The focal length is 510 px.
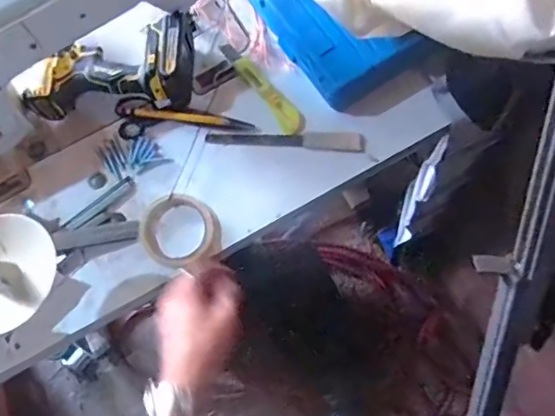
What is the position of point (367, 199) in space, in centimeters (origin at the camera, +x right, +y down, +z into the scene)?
(23.7, -2.1, 139.6)

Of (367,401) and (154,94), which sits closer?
(154,94)

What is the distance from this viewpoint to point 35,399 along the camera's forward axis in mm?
1304

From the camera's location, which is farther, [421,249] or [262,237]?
[262,237]

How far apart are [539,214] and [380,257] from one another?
1.122 meters

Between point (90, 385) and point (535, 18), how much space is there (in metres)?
1.273

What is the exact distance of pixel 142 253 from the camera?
2.153 ft

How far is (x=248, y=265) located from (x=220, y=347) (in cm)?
94.2

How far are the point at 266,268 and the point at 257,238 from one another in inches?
3.23

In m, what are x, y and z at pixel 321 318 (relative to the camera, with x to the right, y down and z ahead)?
(0.113, 0.289, 1.351)

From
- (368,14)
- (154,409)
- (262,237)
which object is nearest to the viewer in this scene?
(154,409)

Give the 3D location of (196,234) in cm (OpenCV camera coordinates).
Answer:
(-10.5, 3.4, 65.0)

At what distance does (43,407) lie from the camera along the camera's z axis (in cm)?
130.5

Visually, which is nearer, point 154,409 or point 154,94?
point 154,409

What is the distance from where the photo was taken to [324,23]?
0.667m

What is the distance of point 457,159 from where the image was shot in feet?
2.544

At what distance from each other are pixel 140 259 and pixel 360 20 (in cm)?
40.7

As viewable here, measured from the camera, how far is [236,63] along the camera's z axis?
0.718 meters

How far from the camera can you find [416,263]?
47.22 inches

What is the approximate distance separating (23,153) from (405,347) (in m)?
0.985

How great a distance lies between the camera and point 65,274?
25.07 inches

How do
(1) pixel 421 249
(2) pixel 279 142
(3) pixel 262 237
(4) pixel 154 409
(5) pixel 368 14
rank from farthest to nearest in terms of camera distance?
1. (3) pixel 262 237
2. (1) pixel 421 249
3. (2) pixel 279 142
4. (5) pixel 368 14
5. (4) pixel 154 409

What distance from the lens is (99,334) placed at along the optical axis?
1.316 metres
